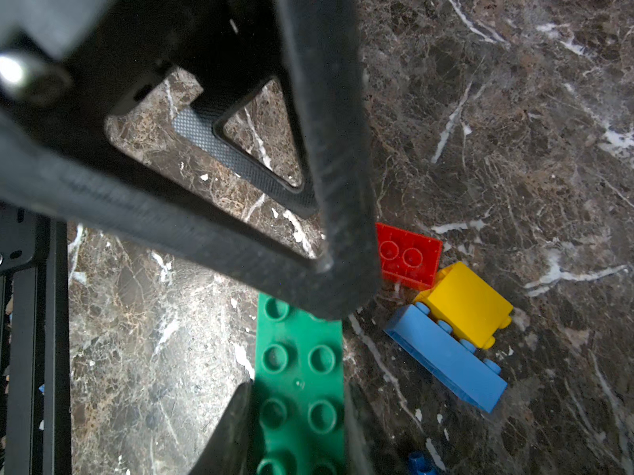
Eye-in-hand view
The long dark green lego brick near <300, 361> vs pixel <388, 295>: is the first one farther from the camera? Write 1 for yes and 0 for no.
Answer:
0
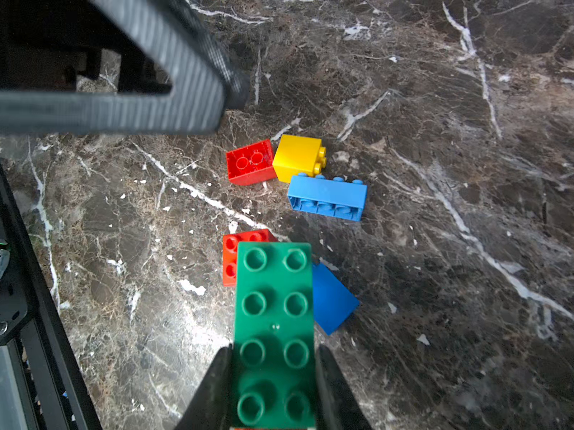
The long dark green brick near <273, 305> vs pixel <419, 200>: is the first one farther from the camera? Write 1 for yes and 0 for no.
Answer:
0
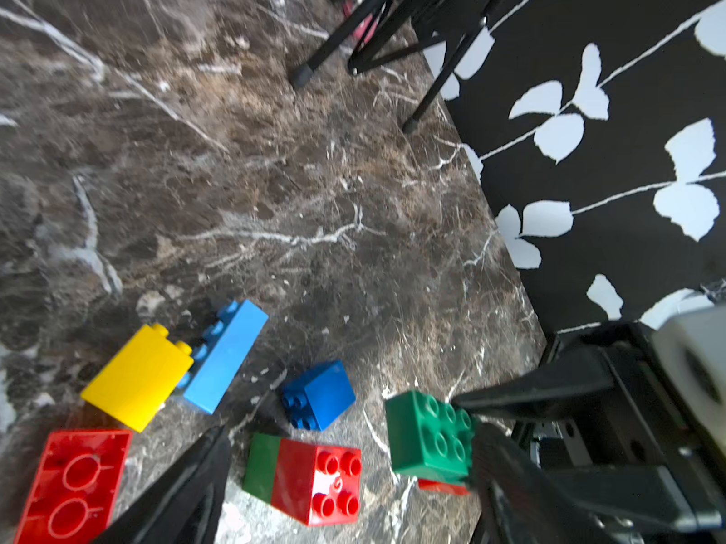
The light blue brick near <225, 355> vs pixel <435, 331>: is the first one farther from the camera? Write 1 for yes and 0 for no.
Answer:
0
